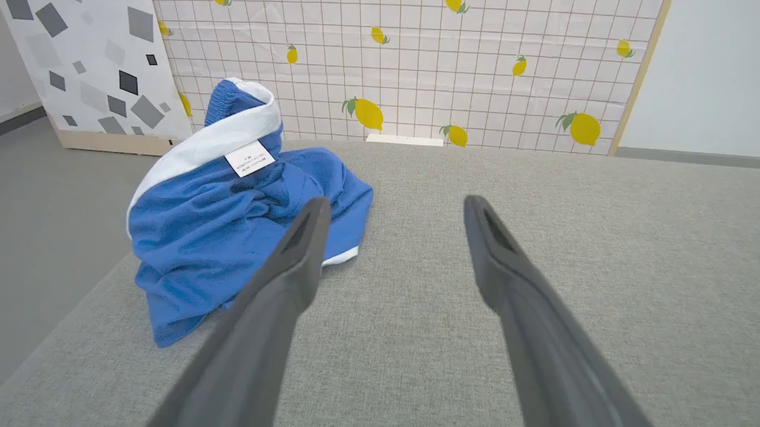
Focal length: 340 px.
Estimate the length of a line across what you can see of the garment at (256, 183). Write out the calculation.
Physical size ≈ 16.4 cm
Endpoints: (132, 243), (327, 150)
Size in pixels = sqrt((327 - 132)^2 + (243 - 150)^2) = 216 px
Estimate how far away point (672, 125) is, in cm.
102.2
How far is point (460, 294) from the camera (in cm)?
24.4
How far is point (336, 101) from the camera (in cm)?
94.9
